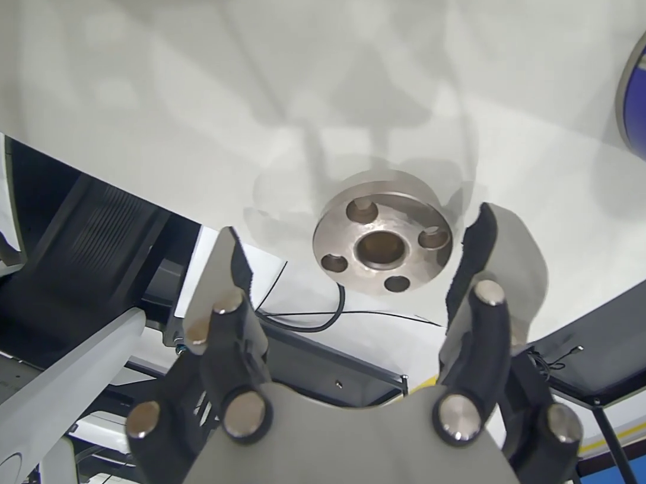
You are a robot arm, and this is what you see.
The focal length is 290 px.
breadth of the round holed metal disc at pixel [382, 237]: 2 inches
